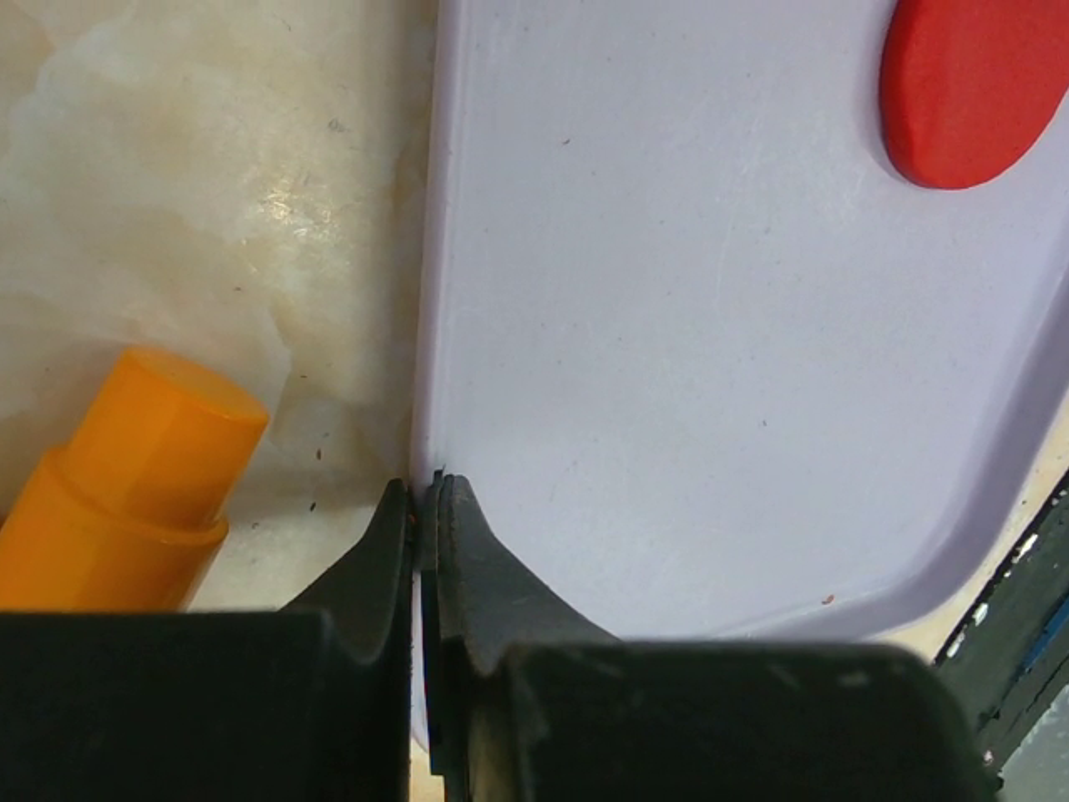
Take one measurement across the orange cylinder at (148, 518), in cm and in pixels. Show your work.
True size ≈ 2.9 cm
Opposite edges: (41, 460), (214, 554)
Size in pixels = sqrt((214 - 41)^2 + (554 - 460)^2) = 197 px
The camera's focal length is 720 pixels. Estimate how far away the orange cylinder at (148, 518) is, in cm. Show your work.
Distance = focal length * true size / size in pixels = 720 * 2.9 / 197 = 10.6 cm
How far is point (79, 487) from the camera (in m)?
0.10
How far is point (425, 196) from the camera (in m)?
0.13
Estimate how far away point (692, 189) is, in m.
0.15
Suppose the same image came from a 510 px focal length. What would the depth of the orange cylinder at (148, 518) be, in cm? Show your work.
Distance = focal length * true size / size in pixels = 510 * 2.9 / 197 = 7.5 cm
